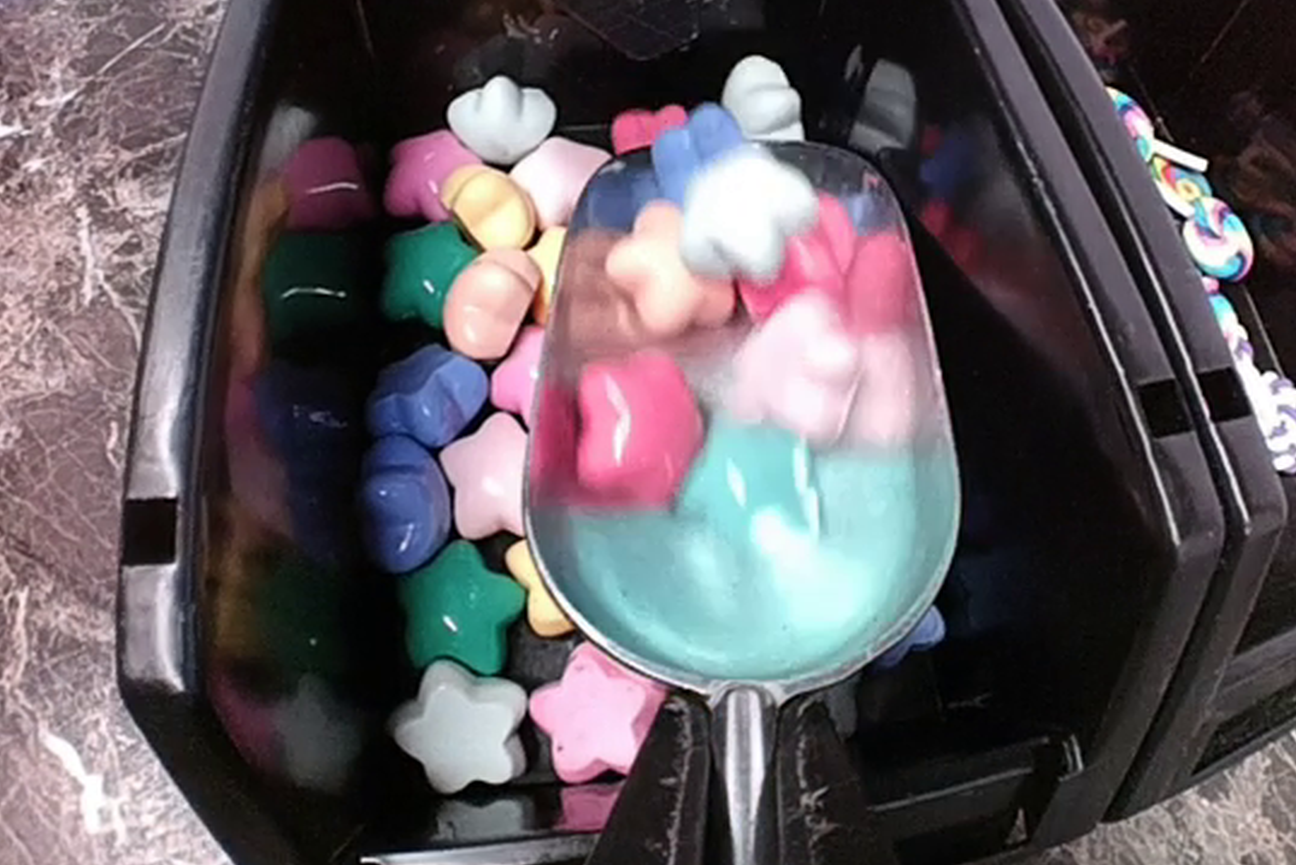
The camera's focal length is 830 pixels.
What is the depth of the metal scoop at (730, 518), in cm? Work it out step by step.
Real size: about 5.5 cm
Endpoints: (526, 518), (957, 518)
Apparent size = 957 - 526 = 431 px
Distance = focal length * real size / apparent size = 830 * 5.5 / 431 = 10.6 cm
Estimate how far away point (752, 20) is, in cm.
16.9
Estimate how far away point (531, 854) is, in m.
0.087
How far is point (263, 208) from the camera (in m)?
0.094
